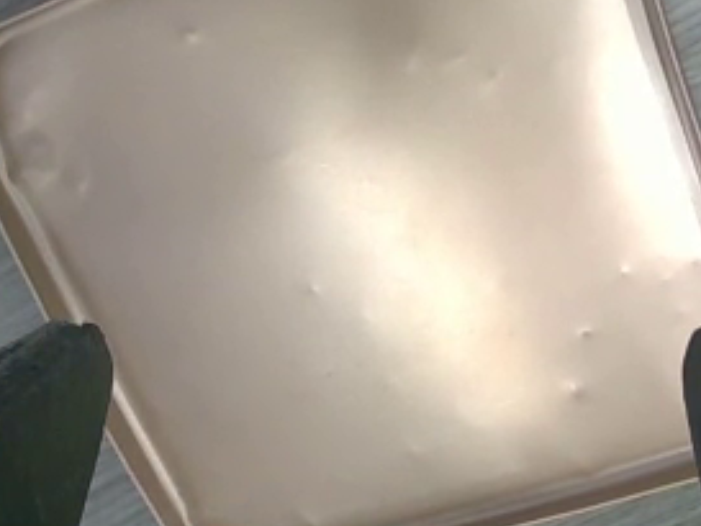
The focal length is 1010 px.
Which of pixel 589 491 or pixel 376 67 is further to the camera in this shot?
pixel 589 491

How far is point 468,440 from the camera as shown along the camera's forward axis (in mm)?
298

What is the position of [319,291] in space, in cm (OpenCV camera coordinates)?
(-0.8, 0.8, 28.9)

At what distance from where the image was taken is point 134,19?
268mm

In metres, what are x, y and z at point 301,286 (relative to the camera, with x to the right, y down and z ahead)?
(-0.013, 0.006, 0.289)

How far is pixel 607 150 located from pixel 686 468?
0.321 ft

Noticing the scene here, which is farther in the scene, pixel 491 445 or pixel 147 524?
pixel 147 524

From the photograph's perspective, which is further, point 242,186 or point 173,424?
point 173,424

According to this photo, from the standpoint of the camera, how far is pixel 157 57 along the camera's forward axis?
27.1cm

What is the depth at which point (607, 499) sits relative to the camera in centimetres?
29.4

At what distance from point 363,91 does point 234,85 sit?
0.035 m

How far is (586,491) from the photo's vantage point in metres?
0.298

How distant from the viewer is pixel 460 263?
0.914 feet

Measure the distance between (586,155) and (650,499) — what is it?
10.8 cm

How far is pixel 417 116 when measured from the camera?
0.870 ft

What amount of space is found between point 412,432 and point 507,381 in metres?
0.033

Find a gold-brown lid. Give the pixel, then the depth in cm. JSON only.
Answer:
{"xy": [350, 191], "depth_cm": 27.6}

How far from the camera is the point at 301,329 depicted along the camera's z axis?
294mm
